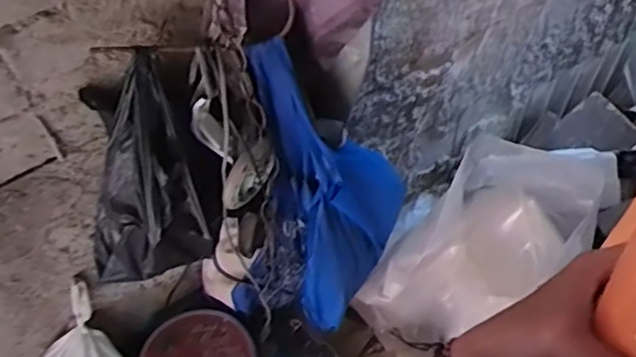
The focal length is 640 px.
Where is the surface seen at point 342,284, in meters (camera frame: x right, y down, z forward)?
(0.038, 0.164, 1.003)

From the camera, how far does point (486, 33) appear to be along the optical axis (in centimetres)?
120.6

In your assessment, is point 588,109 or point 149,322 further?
point 588,109

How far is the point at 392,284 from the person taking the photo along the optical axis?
1.042 metres

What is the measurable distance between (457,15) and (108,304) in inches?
30.41

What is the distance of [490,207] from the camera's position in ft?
3.475

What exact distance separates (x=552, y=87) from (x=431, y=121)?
39.3 cm

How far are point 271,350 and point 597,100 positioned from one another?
1.003 metres

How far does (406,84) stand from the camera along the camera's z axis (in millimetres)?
1158

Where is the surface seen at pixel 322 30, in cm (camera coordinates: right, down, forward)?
(0.5, -17.6, 76.2)

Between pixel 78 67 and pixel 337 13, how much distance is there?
0.304m

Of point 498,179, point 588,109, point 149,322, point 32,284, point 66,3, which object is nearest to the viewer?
point 66,3

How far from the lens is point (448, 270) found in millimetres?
1145

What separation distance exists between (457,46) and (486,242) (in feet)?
1.185

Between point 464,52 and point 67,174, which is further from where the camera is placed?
point 464,52

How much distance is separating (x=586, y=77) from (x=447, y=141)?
0.437m

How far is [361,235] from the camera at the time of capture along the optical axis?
3.224 feet

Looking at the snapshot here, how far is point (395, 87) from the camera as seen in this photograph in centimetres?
114.8

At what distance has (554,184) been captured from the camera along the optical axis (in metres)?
1.032

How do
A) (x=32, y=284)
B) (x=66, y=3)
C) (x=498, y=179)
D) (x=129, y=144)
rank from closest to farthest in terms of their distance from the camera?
(x=66, y=3)
(x=129, y=144)
(x=32, y=284)
(x=498, y=179)

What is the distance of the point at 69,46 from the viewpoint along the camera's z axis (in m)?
0.722

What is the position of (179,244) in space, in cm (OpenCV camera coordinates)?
(-18.1, 8.6, 84.2)

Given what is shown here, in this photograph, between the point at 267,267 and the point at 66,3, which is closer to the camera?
the point at 66,3
